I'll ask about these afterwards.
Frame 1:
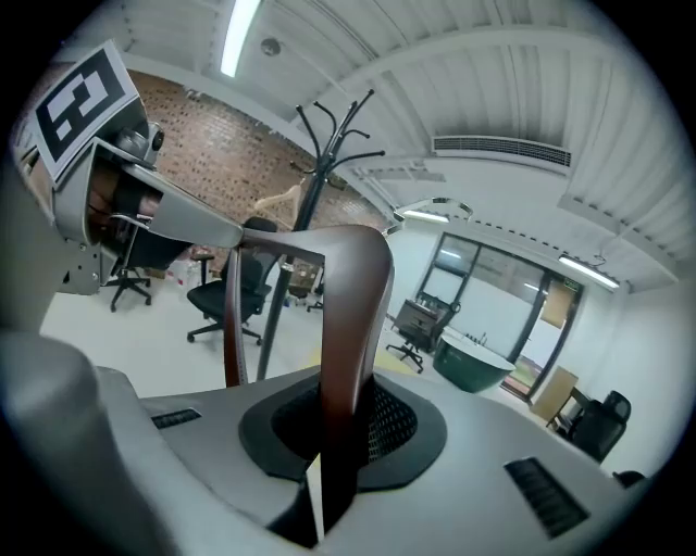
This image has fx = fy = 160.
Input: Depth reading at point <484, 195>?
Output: It's about 2.85 m away.
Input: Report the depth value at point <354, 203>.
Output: Somewhere near 5.04 m.
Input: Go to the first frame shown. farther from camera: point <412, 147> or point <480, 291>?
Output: I think point <480, 291>.
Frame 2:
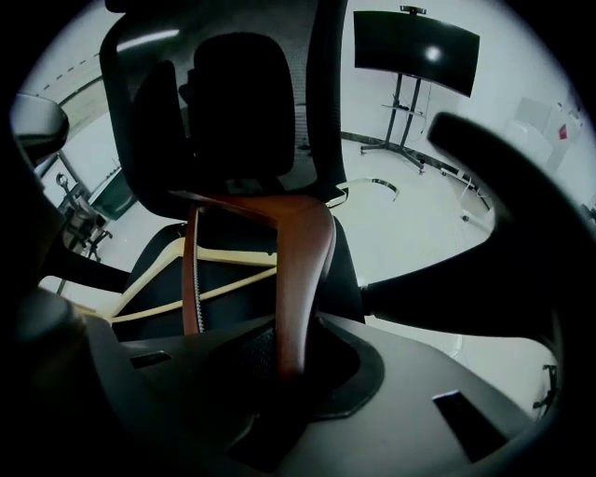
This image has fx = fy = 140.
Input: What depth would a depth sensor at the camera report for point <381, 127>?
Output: The camera is 2.08 m from point <381, 127>.
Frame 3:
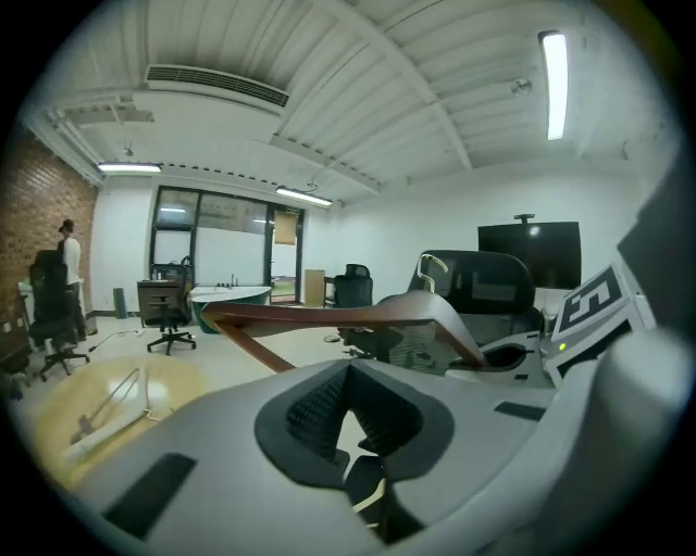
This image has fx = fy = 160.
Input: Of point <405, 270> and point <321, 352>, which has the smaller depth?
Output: Point <321, 352> is nearer the lens.
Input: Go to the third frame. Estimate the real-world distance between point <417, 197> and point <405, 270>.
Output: The distance is about 2.00 m.
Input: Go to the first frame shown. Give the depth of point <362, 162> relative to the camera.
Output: Somewhere near 3.87 m.
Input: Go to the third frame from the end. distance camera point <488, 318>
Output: Around 4.11 m.
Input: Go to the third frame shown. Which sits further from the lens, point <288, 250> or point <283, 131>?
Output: My answer is point <288, 250>.
